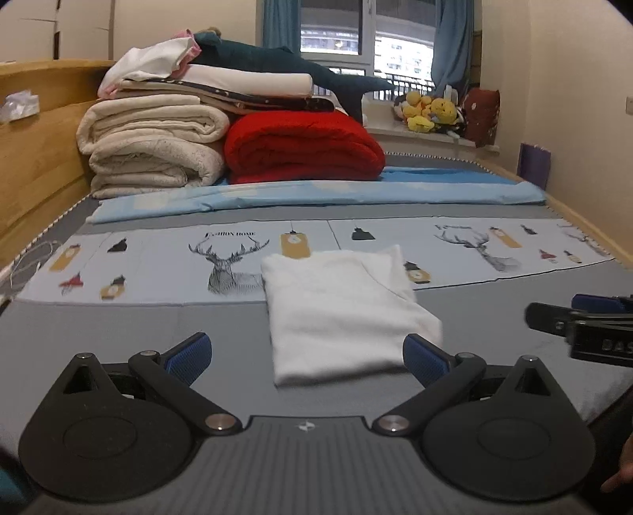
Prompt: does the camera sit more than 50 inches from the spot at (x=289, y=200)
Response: No.

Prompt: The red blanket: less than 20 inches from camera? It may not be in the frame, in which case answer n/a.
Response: No.

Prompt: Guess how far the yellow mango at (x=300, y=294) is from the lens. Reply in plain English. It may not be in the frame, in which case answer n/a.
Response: n/a

